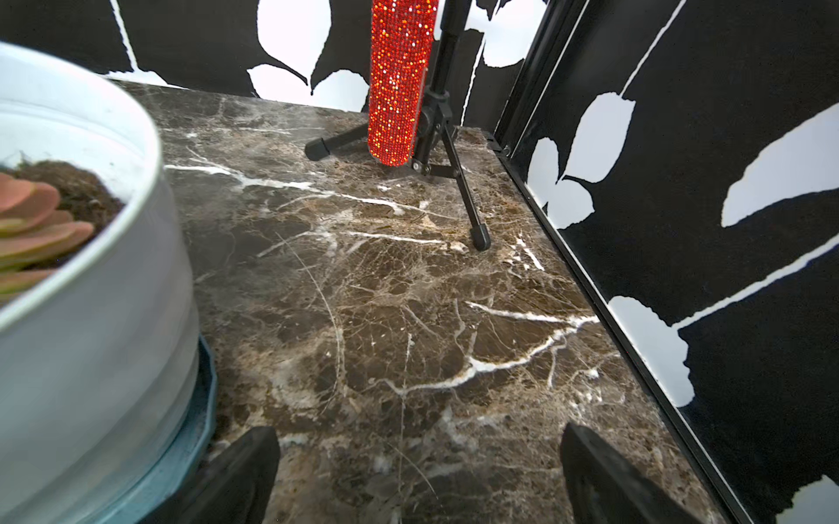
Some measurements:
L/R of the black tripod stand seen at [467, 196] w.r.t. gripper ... right
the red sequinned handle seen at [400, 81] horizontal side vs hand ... left
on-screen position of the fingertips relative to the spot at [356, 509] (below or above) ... above
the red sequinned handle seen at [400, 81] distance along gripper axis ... 159 mm
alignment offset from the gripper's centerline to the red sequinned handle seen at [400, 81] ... left: 12 mm, up: 105 mm
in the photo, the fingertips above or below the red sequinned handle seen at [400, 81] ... below
